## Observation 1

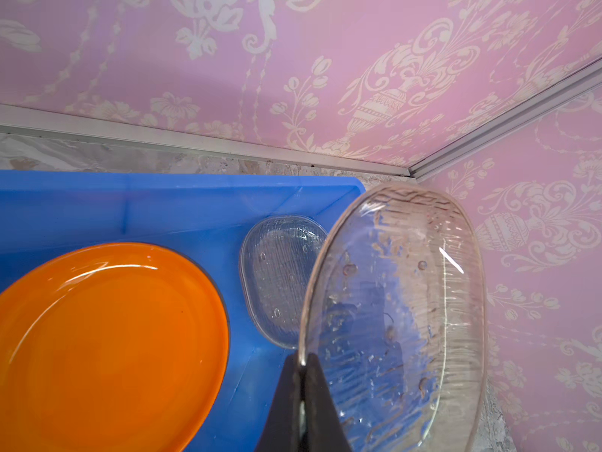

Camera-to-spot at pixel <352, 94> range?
~0.347 m
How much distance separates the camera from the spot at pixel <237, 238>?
~0.302 m
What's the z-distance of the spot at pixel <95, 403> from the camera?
~0.174 m
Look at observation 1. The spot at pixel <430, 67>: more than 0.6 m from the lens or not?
no
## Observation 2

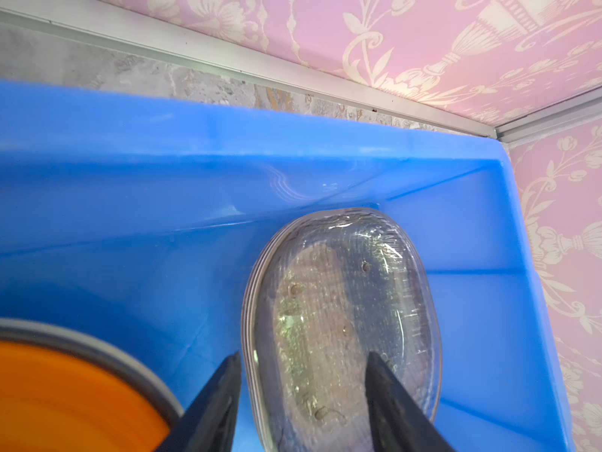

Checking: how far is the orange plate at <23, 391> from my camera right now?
~0.069 m
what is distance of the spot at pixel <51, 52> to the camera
~0.120 m
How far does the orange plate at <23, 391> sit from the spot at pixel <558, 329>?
~0.677 m
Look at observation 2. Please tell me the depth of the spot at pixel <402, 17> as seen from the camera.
~0.192 m
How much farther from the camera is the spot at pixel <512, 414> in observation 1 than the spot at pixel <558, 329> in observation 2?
0.108 m
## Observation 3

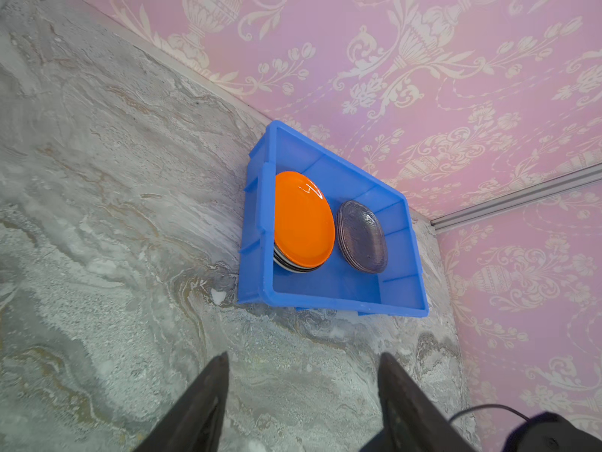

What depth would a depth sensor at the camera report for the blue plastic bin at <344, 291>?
~0.482 m
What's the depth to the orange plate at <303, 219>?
~0.426 m
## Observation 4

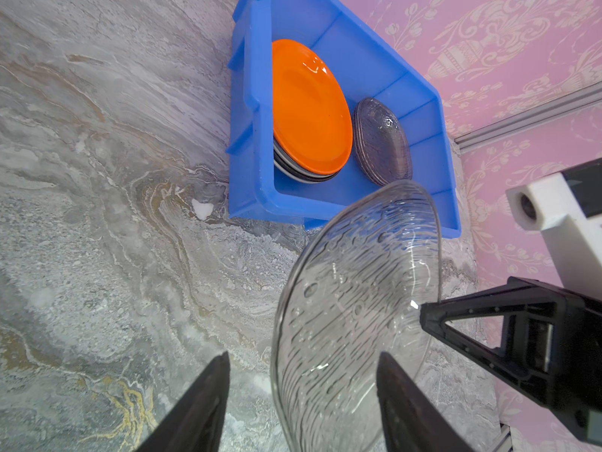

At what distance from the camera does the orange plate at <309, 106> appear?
~0.313 m
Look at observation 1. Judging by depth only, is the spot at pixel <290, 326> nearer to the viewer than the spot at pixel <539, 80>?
yes
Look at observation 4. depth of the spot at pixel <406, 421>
~0.069 m
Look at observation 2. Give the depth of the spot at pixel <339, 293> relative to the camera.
~0.165 m
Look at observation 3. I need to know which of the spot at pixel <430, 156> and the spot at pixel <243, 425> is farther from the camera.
the spot at pixel <430, 156>
